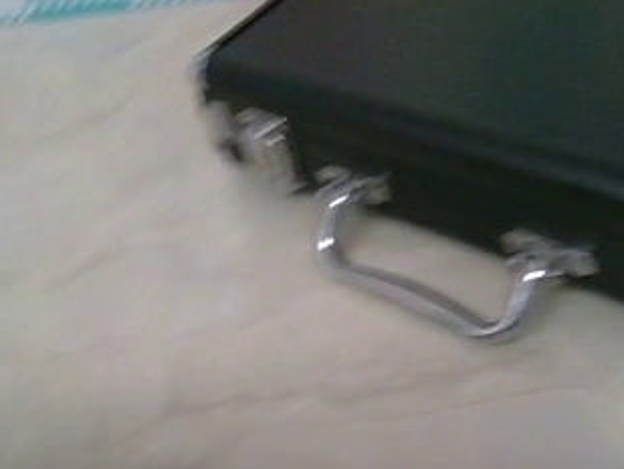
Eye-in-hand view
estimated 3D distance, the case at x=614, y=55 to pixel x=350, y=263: 0.136 metres.
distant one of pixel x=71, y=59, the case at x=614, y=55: Pixel x=71, y=59.
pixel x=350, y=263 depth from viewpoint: 0.347 metres.
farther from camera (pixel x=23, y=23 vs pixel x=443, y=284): Pixel x=23, y=23.
